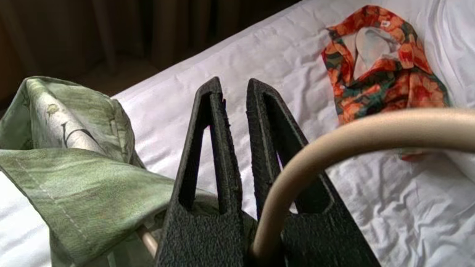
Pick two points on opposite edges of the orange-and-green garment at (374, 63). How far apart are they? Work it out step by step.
Real span ≈ 23.1 cm
Edge pixels: (328, 76), (424, 51)
Span in pixels = √((424 − 328)² + (76 − 51)²) = 99 px
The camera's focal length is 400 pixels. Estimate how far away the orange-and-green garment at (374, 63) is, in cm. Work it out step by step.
Distance = focal length × real span ÷ span in pixels = 400 × 23.1 ÷ 99 = 93.3 cm
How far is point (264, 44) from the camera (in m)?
1.09
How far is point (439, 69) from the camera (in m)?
0.91
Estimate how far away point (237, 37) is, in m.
1.11
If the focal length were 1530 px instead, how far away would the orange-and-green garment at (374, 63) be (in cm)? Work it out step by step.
Distance = focal length × real span ÷ span in pixels = 1530 × 23.1 ÷ 99 = 357.0 cm
